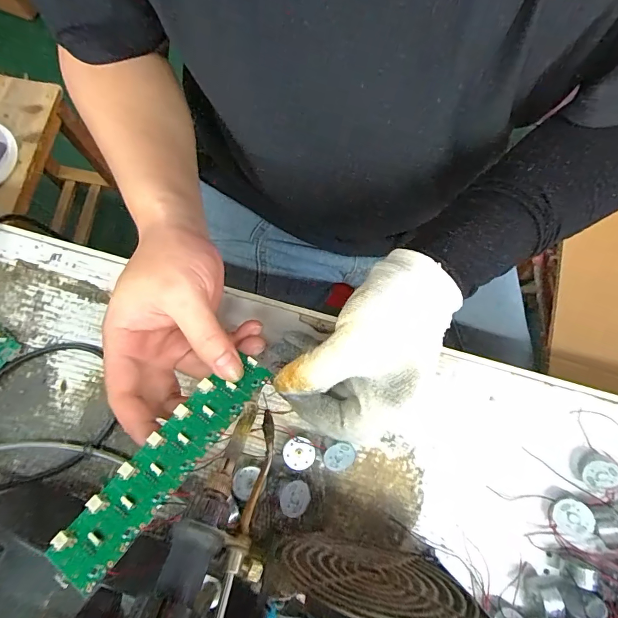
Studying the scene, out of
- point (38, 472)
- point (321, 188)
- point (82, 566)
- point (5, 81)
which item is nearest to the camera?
point (82, 566)

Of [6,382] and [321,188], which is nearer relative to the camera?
[6,382]

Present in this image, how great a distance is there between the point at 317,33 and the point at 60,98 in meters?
0.72

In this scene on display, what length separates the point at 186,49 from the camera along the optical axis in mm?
285

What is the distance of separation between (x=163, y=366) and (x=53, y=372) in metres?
0.12

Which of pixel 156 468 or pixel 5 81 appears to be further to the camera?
pixel 5 81

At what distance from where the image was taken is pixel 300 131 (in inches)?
12.40

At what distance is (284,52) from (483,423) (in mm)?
303

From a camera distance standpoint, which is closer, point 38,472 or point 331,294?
point 38,472

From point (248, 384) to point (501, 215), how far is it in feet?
0.63

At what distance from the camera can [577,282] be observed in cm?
51.2

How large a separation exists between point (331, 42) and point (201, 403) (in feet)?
0.78

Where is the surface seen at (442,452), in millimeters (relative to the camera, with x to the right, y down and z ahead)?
(102, 109, 294)

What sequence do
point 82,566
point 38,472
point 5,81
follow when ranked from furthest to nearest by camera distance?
1. point 5,81
2. point 38,472
3. point 82,566

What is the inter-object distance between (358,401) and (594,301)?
44.2cm

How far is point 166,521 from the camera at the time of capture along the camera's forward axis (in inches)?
7.90

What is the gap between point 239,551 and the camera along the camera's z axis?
17.2 cm

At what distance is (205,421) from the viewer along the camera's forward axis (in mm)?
225

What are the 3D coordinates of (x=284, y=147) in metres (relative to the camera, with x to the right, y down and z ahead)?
(-0.021, -0.140, 0.332)

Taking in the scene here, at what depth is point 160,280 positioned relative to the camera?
0.22 meters

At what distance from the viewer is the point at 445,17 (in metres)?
0.21

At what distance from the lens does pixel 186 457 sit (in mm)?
214

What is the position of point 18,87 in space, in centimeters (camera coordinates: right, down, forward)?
(-53.4, -40.8, 70.9)
